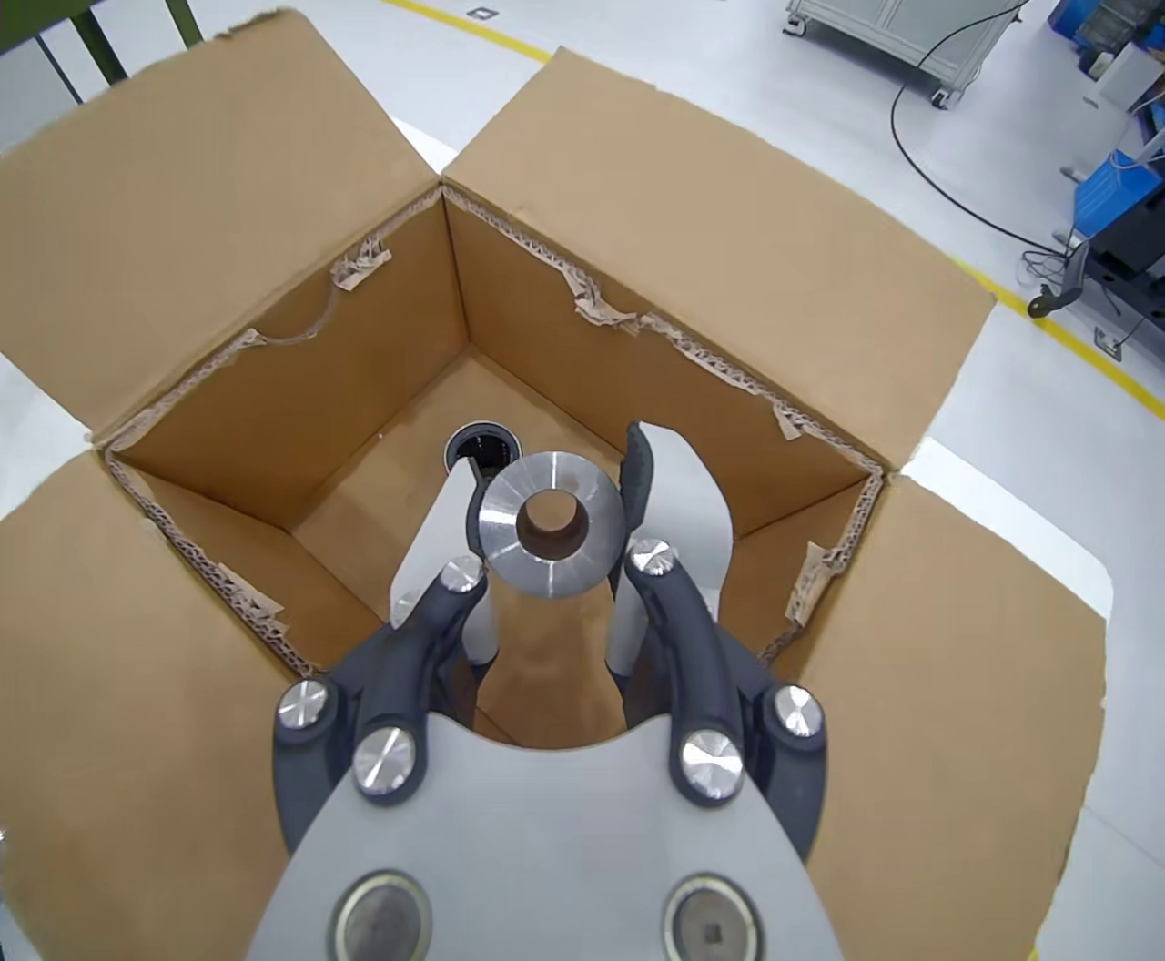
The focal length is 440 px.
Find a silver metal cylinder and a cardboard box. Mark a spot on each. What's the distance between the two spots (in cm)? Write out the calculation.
Silver metal cylinder: pixel (564, 561), depth ≈ 10.3 cm
Cardboard box: pixel (268, 311), depth ≈ 21.2 cm
Difference across the image ≈ 17.8 cm
Depth difference = 21.2 − 10.3 = 10.9 cm
Total distance = √(difference across the image² + depth difference²) = √(17.8² + 10.9²) = 20.9 cm
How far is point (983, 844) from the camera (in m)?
0.14
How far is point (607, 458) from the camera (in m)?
0.36
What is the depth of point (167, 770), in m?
0.13
